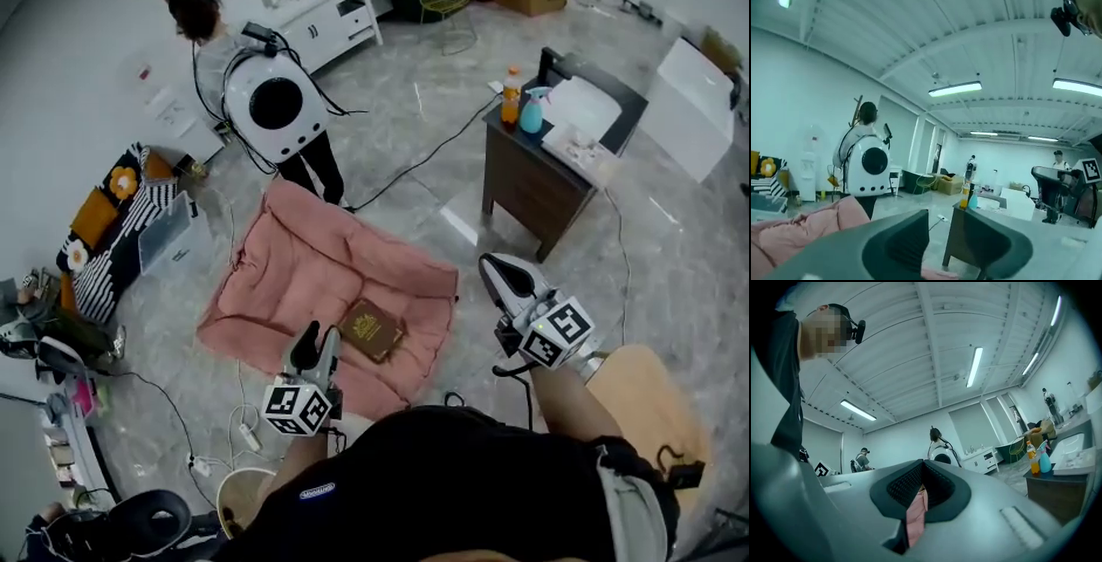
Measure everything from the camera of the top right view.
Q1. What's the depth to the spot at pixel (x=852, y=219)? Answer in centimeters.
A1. 44 centimetres

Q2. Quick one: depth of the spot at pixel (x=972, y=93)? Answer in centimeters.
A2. 265 centimetres

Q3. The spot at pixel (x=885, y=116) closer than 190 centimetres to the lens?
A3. No

